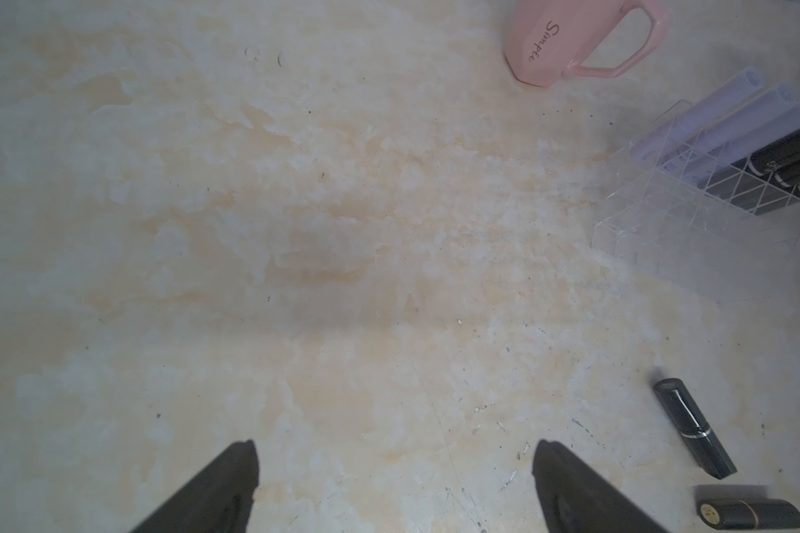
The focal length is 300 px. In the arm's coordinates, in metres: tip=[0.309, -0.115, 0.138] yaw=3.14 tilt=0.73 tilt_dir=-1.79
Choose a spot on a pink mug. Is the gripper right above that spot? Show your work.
Pink mug: at (560, 24)
Spot straight below the gripper: (353, 400)
Offset right in the picture ≈ 0.152 m
Offset up in the picture ≈ 0.267 m
Picture right, in the arm's axes = (cos(yaw), sin(yaw)) = (cos(3.14), sin(3.14)) = (-1.000, 0.002)
Picture up, in the arm's axes = (-sin(yaw), cos(yaw)) = (-0.002, -1.000)
Move = offset right × picture right + offset up × picture up = 0.152 × (-1.000, 0.002) + 0.267 × (-0.002, -1.000) = (-0.153, -0.267) m
Goal = tip + move = (0.309, -0.115) + (-0.153, -0.267) = (0.156, -0.382) m
Length of the move = √((-0.153)² + (-0.267)²) = 0.308 m
Lined up (within 0.02 m)? 0.308 ≥ 0.02, so no
